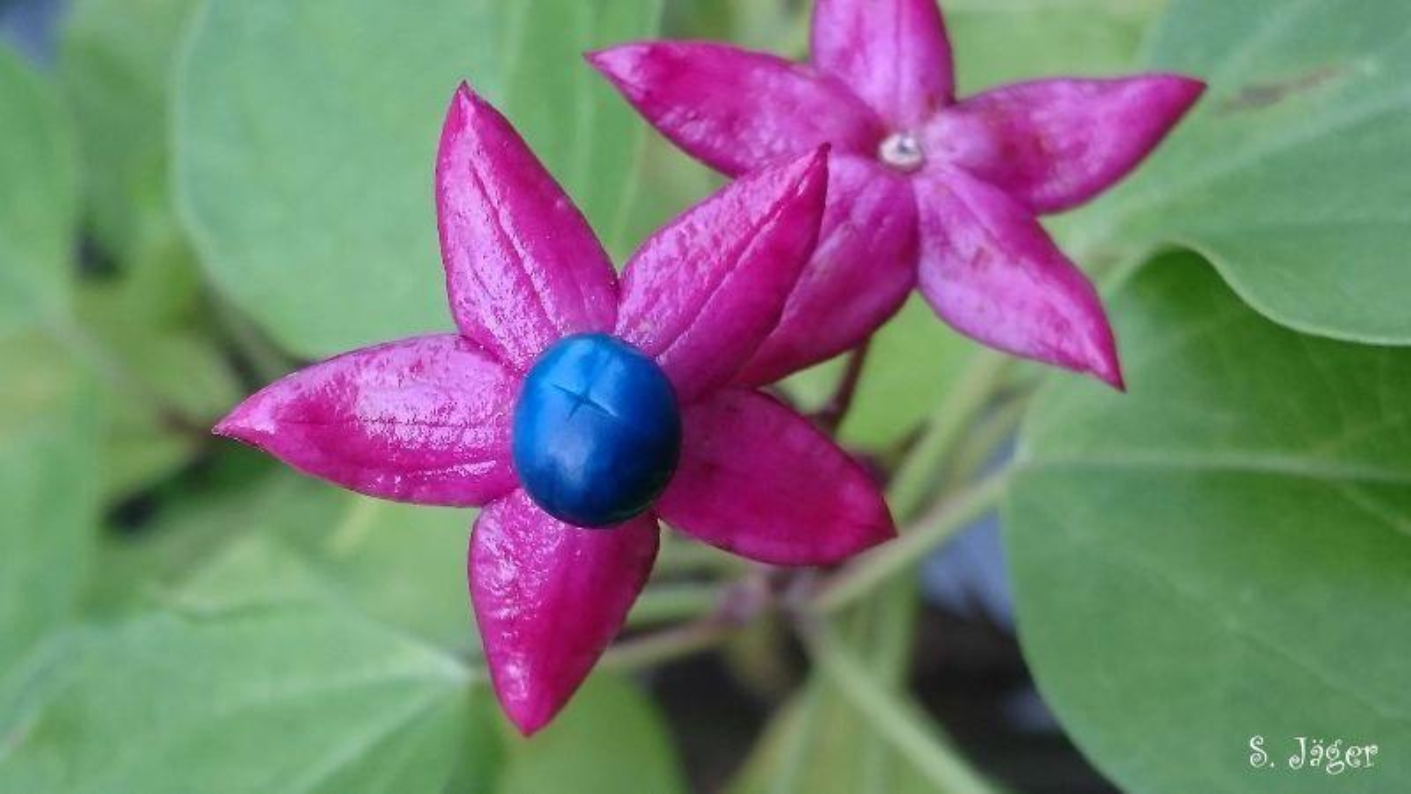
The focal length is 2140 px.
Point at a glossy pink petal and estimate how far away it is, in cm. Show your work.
Pixel: (392, 420)
Endpoints: (226, 417), (508, 424)
Span in pixels = √((508 - 226)² + (424 - 417)²) = 282 px
Actual span ≈ 1.1 cm
Distance = focal length · actual span / span in pixels = 2140 · 1.1 / 282 = 8.3 cm
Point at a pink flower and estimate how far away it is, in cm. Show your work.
Pixel: (597, 323)
Endpoints: (216, 429), (803, 419)
Span in pixels = √((803 - 216)² + (429 - 419)²) = 587 px
Actual span ≈ 2.4 cm
Distance = focal length · actual span / span in pixels = 2140 · 2.4 / 587 = 8.7 cm
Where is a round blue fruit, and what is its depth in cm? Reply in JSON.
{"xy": [595, 431], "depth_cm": 7.8}
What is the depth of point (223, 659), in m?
0.127
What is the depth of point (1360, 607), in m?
0.107
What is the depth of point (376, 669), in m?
0.128
